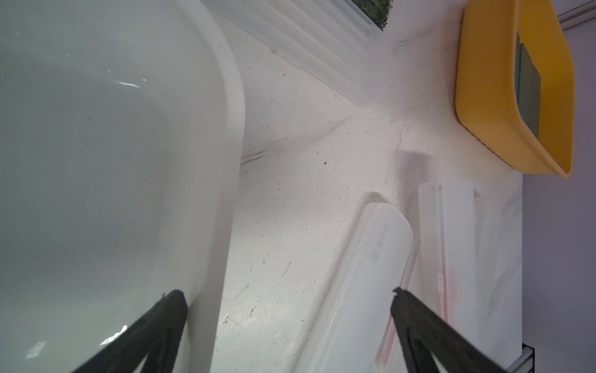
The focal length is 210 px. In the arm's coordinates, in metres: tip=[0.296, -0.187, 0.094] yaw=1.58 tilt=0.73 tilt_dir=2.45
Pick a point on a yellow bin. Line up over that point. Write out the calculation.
Yellow bin: at (495, 20)
Spot straight below the gripper: (244, 260)
Error right in the image ≈ 0.325 m
Error up in the image ≈ 0.270 m
Image right, in the arm's axes = (cos(yaw), sin(yaw)) = (cos(1.58), sin(1.58)) = (-0.009, 1.000)
Image up, in the arm's axes = (-sin(yaw), cos(yaw)) = (-1.000, -0.009)
Move = error right * image right + error up * image up = 0.325 * (-0.009, 1.000) + 0.270 * (-1.000, -0.009) = (-0.273, 0.323) m
New position = tip + move = (0.296, -0.187) + (-0.273, 0.323) = (0.023, 0.136) m
Distance to move = sqrt((-0.273)^2 + 0.323^2) = 0.423 m
Lined up before the move (within 0.02 m)? 0.423 >= 0.02, so no
